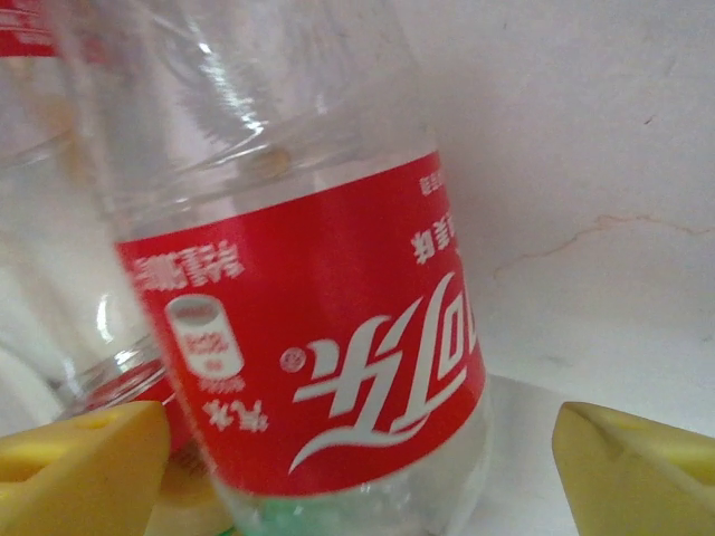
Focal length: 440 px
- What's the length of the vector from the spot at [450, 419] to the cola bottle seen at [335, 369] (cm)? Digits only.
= 2.4
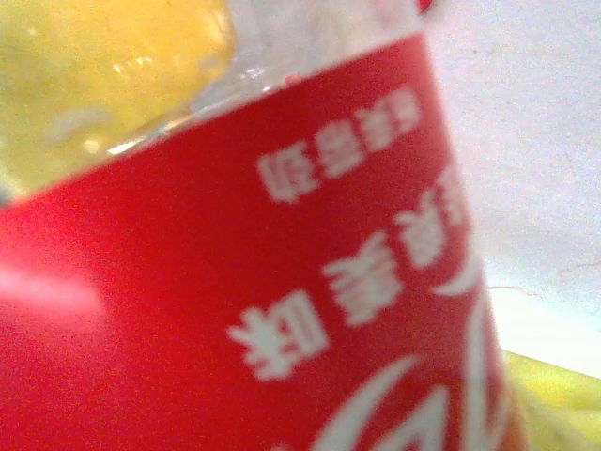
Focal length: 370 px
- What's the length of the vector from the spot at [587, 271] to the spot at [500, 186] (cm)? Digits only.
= 5.6
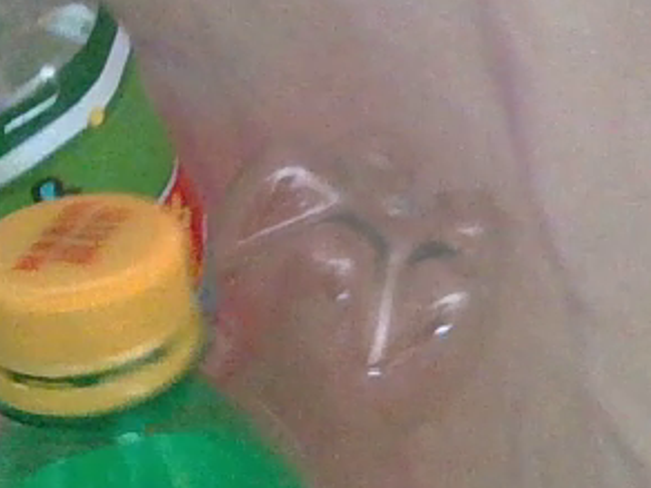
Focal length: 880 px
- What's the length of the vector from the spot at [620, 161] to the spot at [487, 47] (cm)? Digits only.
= 3.2
